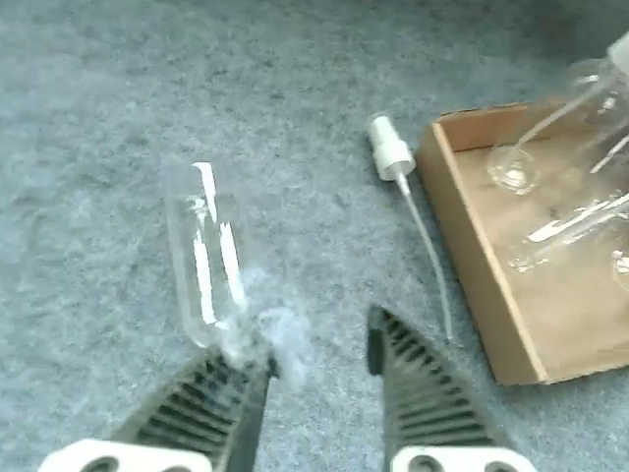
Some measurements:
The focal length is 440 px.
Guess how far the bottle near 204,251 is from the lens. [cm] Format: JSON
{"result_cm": 25.1}
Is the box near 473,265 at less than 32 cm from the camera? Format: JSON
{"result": true}
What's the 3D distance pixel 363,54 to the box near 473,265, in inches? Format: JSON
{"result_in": 6.7}
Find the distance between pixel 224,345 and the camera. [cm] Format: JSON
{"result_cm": 10.7}
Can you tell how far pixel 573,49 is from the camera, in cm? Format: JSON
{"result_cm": 34.5}
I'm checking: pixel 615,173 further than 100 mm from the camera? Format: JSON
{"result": true}
